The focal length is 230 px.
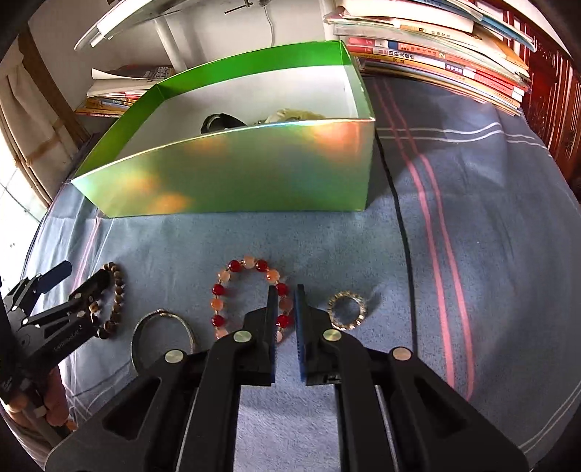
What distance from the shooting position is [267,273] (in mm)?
139

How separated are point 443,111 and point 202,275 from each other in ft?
0.962

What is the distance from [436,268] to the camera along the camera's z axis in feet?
0.391

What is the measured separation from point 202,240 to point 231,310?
6.1 cm

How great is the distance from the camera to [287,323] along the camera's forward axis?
0.122 metres

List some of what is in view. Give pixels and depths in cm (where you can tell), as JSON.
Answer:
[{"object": "green box", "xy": [236, 180], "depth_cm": 13.5}, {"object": "gold ring", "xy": [347, 310]}, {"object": "black cable", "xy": [401, 224]}]

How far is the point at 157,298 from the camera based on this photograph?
0.474ft

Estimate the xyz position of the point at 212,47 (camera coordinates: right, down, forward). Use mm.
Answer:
(-186, -454, 377)

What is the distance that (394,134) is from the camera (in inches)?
7.27

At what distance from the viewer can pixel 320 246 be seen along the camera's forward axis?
143 mm

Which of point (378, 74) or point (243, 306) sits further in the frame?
point (378, 74)

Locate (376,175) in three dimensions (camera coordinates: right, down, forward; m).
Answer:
(0.066, -0.046, 0.162)

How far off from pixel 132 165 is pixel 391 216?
184 mm

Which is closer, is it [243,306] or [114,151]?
[243,306]

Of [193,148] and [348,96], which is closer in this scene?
[193,148]

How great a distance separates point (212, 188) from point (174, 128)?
21.4cm

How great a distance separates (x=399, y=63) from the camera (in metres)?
0.224

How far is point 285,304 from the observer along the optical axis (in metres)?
0.128
